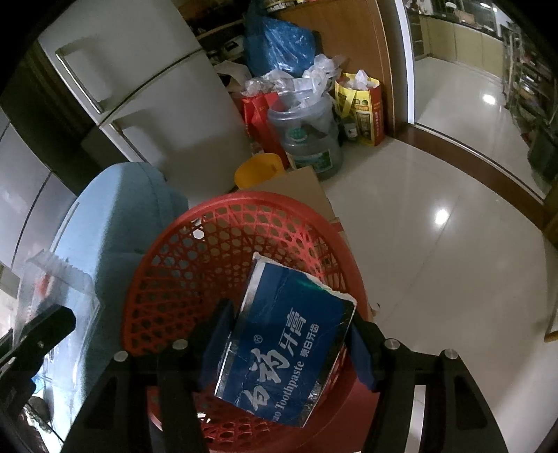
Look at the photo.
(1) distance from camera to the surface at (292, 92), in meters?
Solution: 0.780 m
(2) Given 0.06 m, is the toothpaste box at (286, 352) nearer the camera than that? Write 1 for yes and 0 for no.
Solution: 0
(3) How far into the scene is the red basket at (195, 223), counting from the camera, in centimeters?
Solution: 23.3 cm
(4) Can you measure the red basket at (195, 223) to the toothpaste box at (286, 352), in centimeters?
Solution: 18.7 cm
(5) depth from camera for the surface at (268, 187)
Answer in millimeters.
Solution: 384 mm
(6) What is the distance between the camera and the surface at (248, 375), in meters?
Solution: 0.094 m
